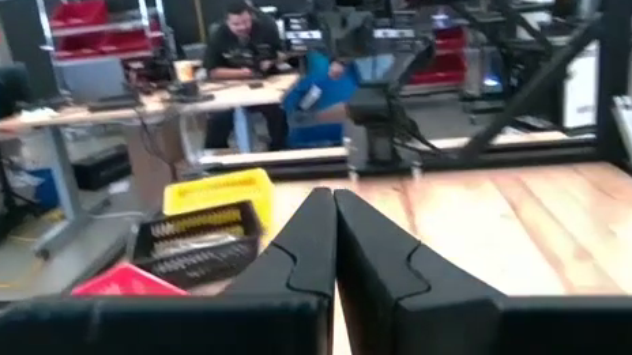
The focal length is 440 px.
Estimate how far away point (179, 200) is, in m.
0.681
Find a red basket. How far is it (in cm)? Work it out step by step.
Position in the image: (79, 14)
Opposite edges: (52, 16), (107, 10)
Span in the image = sqrt((107 - 52)**2 + (16 - 10)**2) = 55 px
Real span ~ 56.9 cm
Distance from the camera = focal length * real span / span in the image = 440 * 56.9 / 55 = 455.2 cm
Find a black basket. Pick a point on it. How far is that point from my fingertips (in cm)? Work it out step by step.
Where the fingertips would meet: at (334, 213), depth ~ 11.0 cm
Black basket: at (195, 267), depth ~ 49.5 cm
Ahead = object depth - fingertip depth = 49.5 - 11.0 = 38.5 cm
Right of the fingertips ~ -12.1 cm
Down from the fingertips ~ 12.8 cm
Straight-line distance = sqrt(ahead**2 + right**2 + down**2) = sqrt(38.5**2 + (-12.1)**2 + 12.8**2) = 42.3 cm
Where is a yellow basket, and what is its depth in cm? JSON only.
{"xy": [203, 193], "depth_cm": 69.8}
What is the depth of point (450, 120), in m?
3.923
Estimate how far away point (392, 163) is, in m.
0.769
